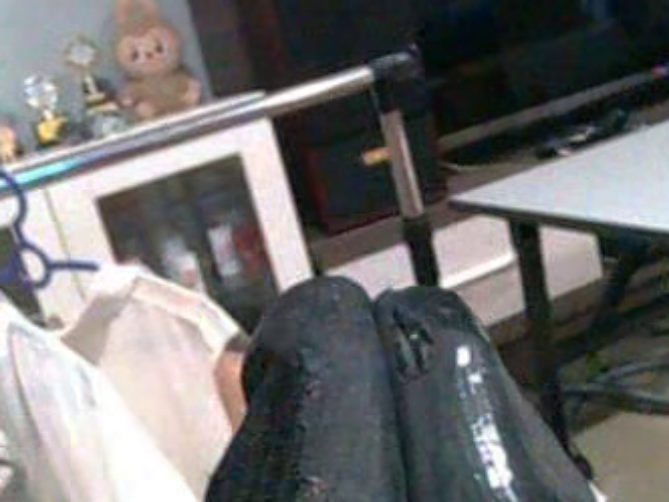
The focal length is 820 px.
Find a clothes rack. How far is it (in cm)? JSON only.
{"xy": [397, 71], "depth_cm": 81.6}
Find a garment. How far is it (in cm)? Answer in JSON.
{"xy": [150, 333], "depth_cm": 65.1}
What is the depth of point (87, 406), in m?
0.62
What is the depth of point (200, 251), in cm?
131.4
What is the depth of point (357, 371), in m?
0.07
